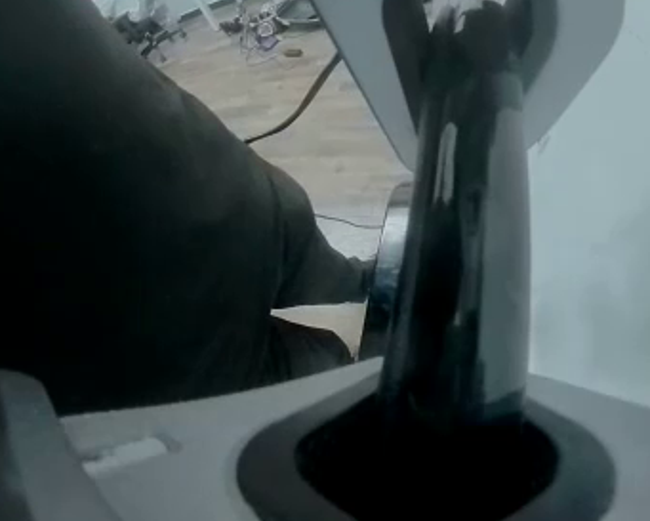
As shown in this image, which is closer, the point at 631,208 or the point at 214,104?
the point at 631,208

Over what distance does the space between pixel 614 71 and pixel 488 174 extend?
0.439 m

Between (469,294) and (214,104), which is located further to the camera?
(214,104)

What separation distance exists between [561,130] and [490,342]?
24.84 inches

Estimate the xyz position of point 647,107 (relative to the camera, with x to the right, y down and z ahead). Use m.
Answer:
(0.357, -0.171, 0.162)

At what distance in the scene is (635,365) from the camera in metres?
0.211

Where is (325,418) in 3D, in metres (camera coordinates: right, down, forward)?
(-0.002, 0.041, 0.074)

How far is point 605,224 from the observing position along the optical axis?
0.290m

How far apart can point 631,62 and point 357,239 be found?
1.098 m

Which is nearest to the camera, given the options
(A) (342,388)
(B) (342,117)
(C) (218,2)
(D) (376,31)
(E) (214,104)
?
(D) (376,31)

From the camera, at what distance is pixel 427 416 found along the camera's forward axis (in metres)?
0.068

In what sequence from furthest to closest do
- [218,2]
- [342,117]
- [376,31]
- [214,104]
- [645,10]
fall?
1. [218,2]
2. [214,104]
3. [342,117]
4. [645,10]
5. [376,31]

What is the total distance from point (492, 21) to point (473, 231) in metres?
0.071

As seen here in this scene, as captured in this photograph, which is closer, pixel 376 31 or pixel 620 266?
pixel 376 31

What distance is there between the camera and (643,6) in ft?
0.377

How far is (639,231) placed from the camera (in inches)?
8.23

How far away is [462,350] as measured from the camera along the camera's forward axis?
0.064 metres

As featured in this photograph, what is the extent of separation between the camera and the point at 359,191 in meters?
1.343

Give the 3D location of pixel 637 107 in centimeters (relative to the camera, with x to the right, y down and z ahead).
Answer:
(36.5, -18.1, 17.9)

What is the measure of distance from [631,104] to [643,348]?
0.318 metres

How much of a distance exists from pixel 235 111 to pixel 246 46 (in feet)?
4.071

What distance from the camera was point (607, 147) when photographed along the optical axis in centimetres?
26.4

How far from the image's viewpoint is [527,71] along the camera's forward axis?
2.11 inches
